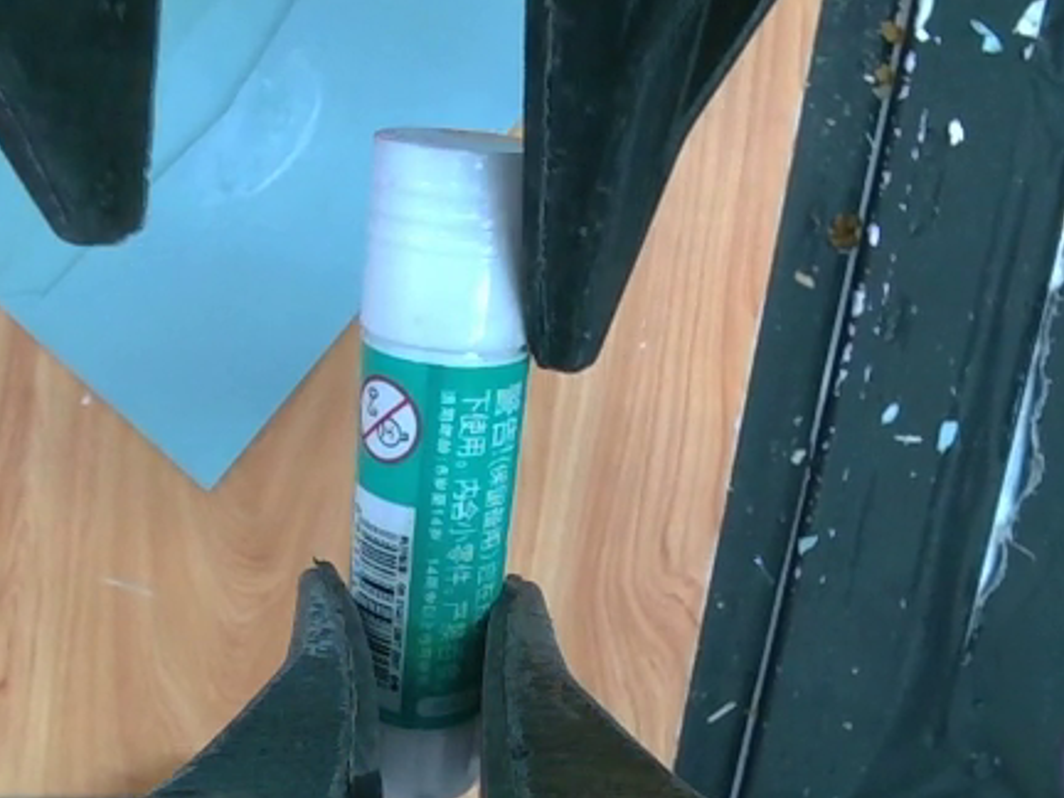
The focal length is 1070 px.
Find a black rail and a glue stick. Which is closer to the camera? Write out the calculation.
Black rail: pixel (961, 365), depth ≈ 36.6 cm
Glue stick: pixel (439, 464), depth ≈ 11.7 cm
Depths: 11.7 < 36.6
Answer: glue stick
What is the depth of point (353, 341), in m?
0.39
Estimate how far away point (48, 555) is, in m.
0.40
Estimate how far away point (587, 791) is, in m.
0.08
